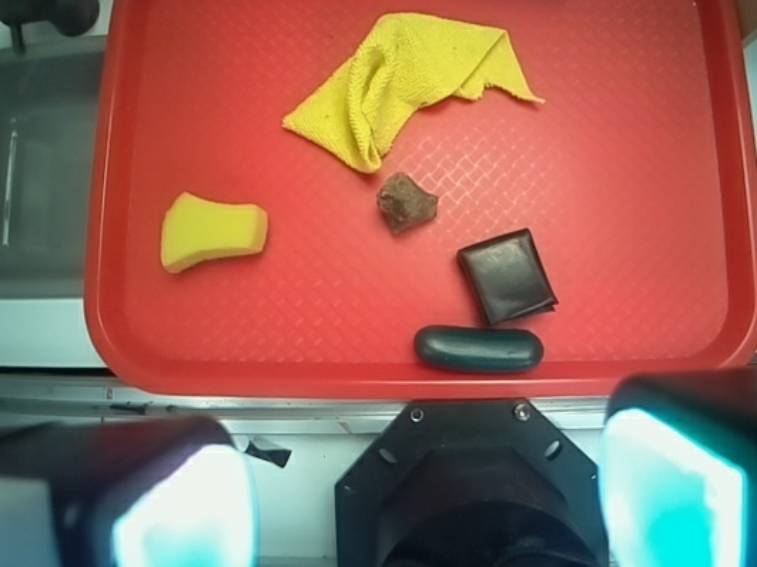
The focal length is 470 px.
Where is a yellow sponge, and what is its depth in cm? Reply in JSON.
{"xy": [213, 230], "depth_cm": 25.5}
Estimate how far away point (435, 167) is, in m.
0.286
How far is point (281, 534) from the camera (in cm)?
27.1
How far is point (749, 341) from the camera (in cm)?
26.8
